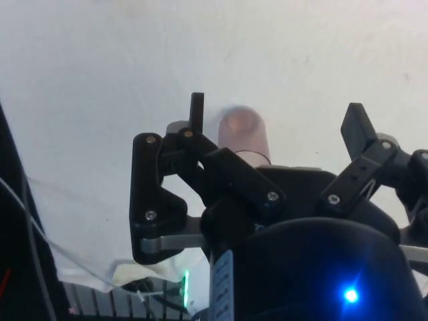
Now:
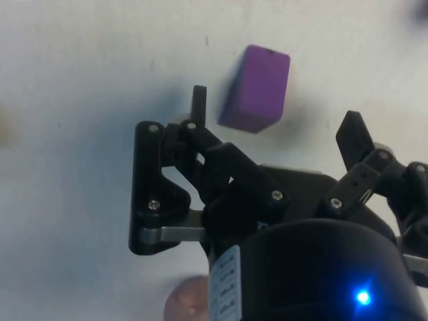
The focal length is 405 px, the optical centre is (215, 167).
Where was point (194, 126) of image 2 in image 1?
moved
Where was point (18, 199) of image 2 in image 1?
[135, 32]
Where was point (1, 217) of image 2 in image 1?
[123, 44]
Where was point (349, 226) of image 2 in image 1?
on the gripper
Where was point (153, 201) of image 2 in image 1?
moved
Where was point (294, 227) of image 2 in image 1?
on the gripper
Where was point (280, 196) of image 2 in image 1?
moved
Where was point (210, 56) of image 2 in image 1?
out of view
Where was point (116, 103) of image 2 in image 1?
out of view
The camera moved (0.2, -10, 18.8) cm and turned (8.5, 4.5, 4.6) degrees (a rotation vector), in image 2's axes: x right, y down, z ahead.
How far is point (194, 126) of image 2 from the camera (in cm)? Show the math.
Match in image 1: it moved, so can't triangulate
Depth by eye ≈ 17.8 cm
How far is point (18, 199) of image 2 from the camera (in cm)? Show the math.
Match in image 1: (135, 32)
Lens distortion: small
Without the rotation = (135, 32) rotated by (-8.5, -4.5, -4.6) degrees = (97, 102)
Shift in y = 102 - 199 = -97 px
Pixels from centre = 102 - 167 = -65 px
Depth = (focal length × move down - pixels from centre × move ahead) / shift = (405 × (-10) - (-65) × 18.8) / (-97) = (-4050 - (-1222)) / (-97) = -2828 / (-97) = 29.2 cm
